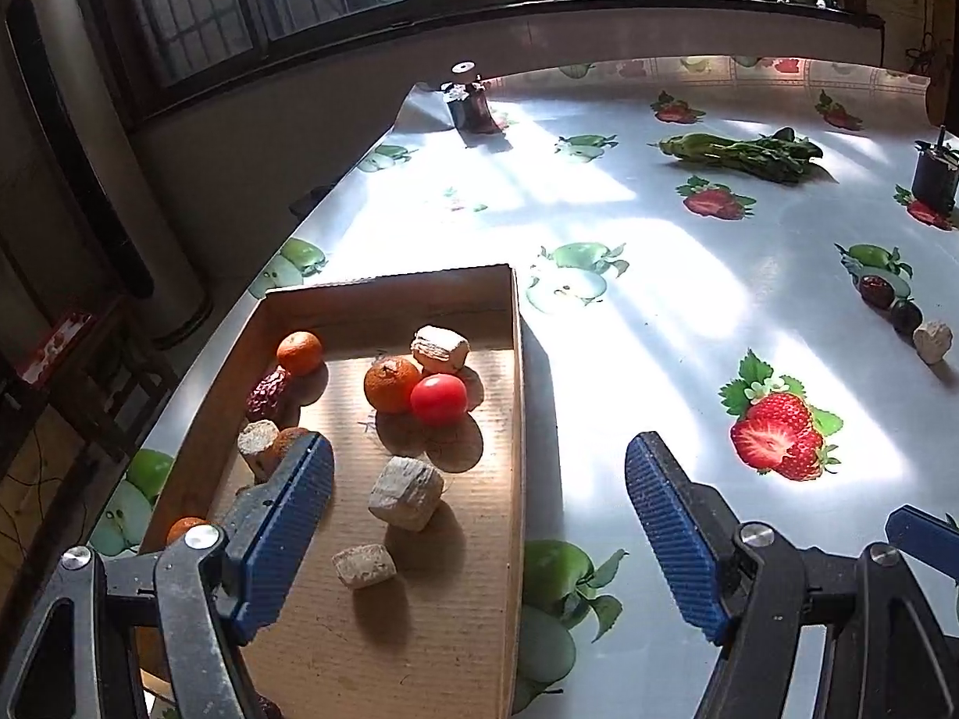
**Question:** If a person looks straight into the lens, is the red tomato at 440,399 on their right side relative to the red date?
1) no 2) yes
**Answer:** 1) no

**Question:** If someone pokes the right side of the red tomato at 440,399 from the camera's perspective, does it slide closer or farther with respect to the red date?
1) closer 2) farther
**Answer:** 1) closer

